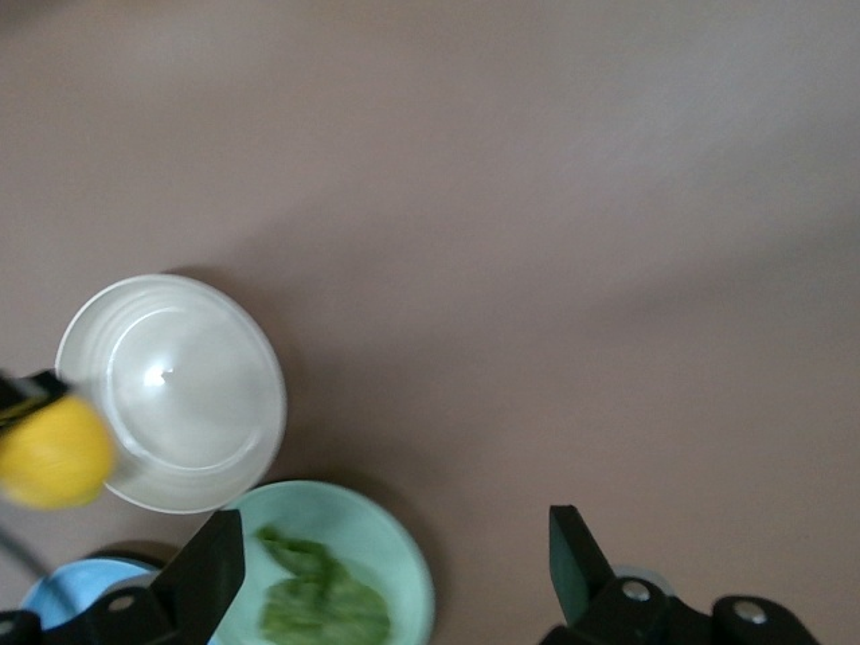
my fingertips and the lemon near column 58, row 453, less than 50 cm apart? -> yes
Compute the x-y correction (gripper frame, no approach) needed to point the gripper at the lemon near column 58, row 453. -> left: 22.9 cm, down: 4.3 cm
